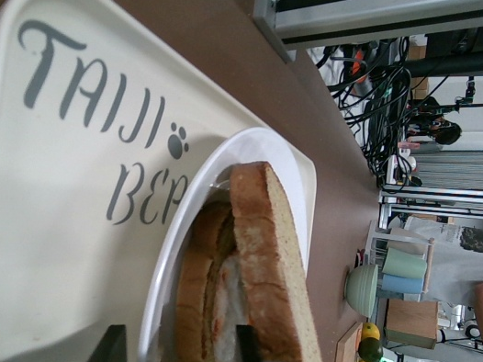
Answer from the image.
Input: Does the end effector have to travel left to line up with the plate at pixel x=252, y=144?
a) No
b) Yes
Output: a)
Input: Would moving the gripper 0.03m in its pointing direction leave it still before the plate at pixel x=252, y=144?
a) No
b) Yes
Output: b)
